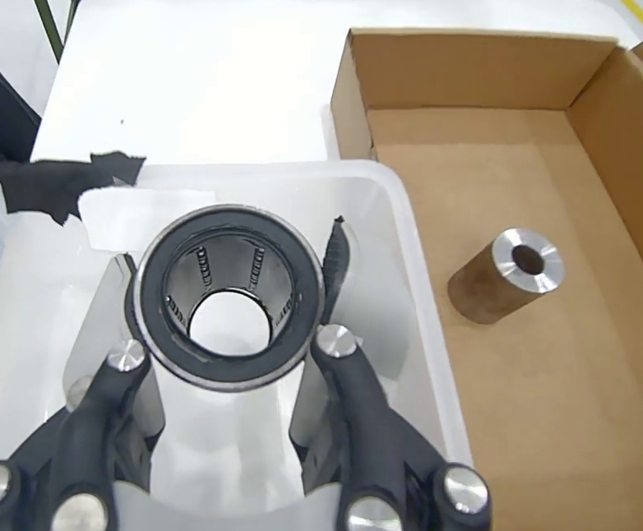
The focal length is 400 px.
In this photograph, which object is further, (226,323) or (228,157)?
(228,157)

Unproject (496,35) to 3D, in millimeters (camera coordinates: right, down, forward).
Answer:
(122, -162, 288)

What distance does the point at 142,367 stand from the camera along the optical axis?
0.081 m

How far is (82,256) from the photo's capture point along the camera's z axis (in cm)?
21.5

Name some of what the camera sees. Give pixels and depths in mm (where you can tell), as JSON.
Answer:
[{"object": "black-rimmed bearing sleeve", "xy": [227, 375], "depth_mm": 97}, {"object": "steel bushing", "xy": [506, 285], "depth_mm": 218}, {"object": "clear bin", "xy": [429, 332]}]

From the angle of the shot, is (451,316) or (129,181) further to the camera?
(451,316)

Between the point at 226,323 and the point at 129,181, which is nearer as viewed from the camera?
the point at 129,181

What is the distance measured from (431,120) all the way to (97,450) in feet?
1.094

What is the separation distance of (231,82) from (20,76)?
1.150m

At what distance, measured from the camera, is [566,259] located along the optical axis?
0.290 meters

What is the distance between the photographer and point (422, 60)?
0.296 meters

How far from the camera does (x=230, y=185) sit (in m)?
0.167

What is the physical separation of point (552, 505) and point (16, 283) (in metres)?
0.317

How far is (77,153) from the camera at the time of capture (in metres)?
0.270

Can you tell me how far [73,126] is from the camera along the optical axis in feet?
0.921

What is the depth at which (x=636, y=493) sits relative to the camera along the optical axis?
22.9cm

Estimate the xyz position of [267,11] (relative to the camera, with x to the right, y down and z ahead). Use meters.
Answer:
(-0.053, -0.254, 0.376)

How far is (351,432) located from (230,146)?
0.262 metres
